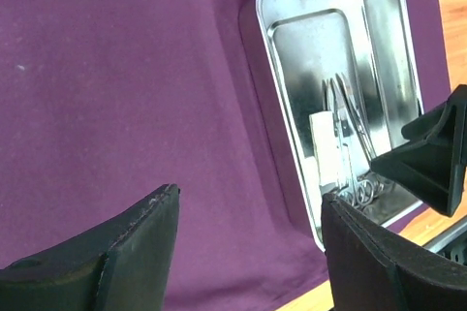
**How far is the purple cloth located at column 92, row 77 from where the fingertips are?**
Roughly 17.2 cm

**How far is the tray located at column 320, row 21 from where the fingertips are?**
Roughly 25.5 cm

